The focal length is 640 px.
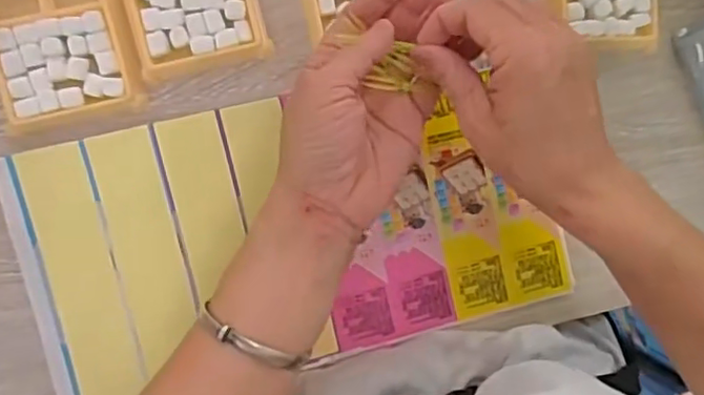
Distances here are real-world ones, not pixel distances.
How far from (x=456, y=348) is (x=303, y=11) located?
9.09 inches

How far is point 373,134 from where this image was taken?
348 millimetres

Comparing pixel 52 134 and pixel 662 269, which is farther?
pixel 52 134

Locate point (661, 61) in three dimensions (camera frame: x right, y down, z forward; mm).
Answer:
(216, -95, 433)

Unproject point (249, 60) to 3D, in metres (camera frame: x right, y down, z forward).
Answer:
(-0.063, -0.086, 0.398)

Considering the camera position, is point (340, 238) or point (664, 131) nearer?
point (340, 238)

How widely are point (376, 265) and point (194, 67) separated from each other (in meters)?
0.170

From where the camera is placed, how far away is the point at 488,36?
305 millimetres

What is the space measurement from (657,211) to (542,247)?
0.395ft

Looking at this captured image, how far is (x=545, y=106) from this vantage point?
0.295m

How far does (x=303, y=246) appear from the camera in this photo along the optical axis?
32.5 centimetres

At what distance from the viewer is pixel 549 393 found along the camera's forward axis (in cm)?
24.7

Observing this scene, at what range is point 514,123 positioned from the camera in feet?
1.005

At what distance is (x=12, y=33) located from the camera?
0.371 meters

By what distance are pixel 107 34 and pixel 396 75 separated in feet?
0.564

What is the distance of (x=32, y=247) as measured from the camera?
0.391 metres

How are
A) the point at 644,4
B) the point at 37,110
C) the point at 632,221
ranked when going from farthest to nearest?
1. the point at 644,4
2. the point at 37,110
3. the point at 632,221

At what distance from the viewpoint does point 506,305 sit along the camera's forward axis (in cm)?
43.6

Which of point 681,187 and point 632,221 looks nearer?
point 632,221

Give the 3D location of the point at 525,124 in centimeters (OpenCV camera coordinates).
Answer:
(8.3, -3.5, 30.1)

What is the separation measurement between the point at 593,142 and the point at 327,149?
0.132 meters

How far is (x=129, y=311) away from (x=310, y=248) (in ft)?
0.477

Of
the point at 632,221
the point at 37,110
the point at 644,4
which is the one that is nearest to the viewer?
the point at 632,221
